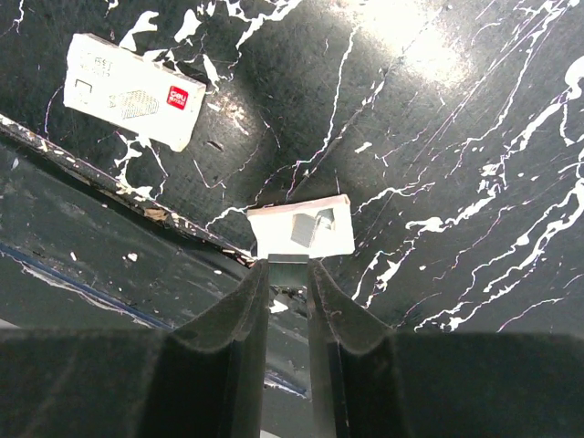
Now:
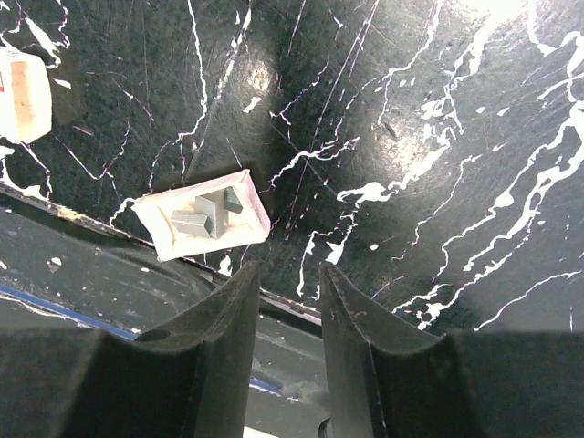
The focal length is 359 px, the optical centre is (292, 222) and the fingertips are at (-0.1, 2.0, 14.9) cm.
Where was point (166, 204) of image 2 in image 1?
[275, 216]
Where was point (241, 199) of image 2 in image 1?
[336, 218]
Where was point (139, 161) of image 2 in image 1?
[253, 178]
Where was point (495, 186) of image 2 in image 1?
[519, 229]
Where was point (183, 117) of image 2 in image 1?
[305, 148]
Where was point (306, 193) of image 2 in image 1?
[383, 220]
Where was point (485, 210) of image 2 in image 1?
[508, 246]
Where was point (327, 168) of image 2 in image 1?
[404, 202]
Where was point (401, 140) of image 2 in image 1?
[463, 189]
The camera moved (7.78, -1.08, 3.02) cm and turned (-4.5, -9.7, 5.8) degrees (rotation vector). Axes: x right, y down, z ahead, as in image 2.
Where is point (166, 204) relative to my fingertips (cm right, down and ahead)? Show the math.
In image 1: (275, 216)
Lens distortion: small
With the camera's turn undone = (275, 216) rotated by (4.5, 9.7, -5.8) degrees = (334, 186)
Parallax in x = 334 - 166 = 168 px
Pixels from centre = 334 - 292 = 42 px
Depth = (focal length · move right - pixels from centre · move ahead) / parallax = (359 · 7.78 - 42 · 3.02) / 168 = (2793.02 - 126.84) / 168 = 2666.18 / 168 = 15.9 cm
Right of the camera = (x - centre x) · depth / focal length = (166 - 292) · 15.9 / 359 = -5.6 cm
Down from the camera = (y - centre y) · depth / focal length = (204 - 222) · 15.9 / 359 = -0.8 cm
Offset = (right, down, depth) - fingertips = (-5.6, -0.8, 15.9) - (-0.1, 2.0, 14.9) = (-5.5, -2.8, 1.0) cm
Would closing now pinch that exact spot? no
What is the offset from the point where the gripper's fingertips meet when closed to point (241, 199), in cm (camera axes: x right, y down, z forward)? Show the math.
In image 1: (336, 218)
Lens distortion: small
With the camera's turn undone = (336, 218) rotated by (4.5, 9.7, -5.8) degrees = (398, 181)
Parallax in x = 398 - 241 = 157 px
Pixels from centre = 398 - 292 = 106 px
Depth = (focal length · move right - pixels from centre · move ahead) / parallax = (359 · 7.78 - 106 · 3.02) / 157 = (2793.02 - 320.12) / 157 = 2472.9 / 157 = 15.8 cm
Right of the camera = (x - centre x) · depth / focal length = (241 - 292) · 15.8 / 359 = -2.2 cm
Down from the camera = (y - centre y) · depth / focal length = (199 - 222) · 15.8 / 359 = -1.0 cm
Offset = (right, down, depth) - fingertips = (-2.2, -1.0, 15.8) - (-0.1, 2.0, 14.9) = (-2.1, -3.0, 0.9) cm
Would closing now pinch that exact spot? no
